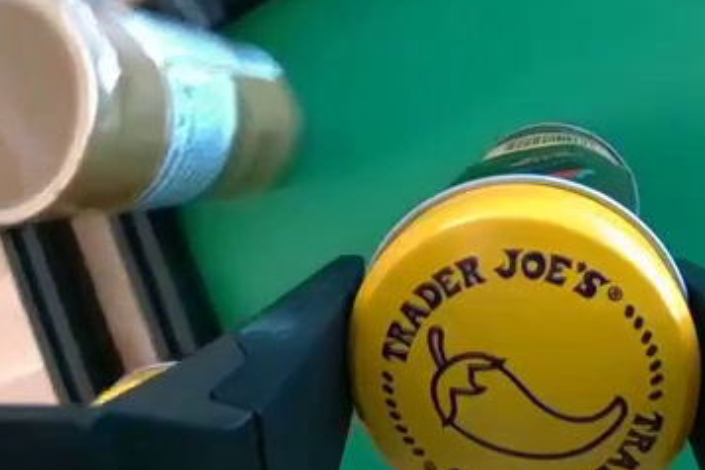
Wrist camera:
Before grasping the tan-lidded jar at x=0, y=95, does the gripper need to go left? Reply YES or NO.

YES.

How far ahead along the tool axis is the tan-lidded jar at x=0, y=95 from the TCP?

Approximately 5.5 cm.

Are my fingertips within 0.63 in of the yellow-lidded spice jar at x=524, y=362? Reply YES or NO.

NO.

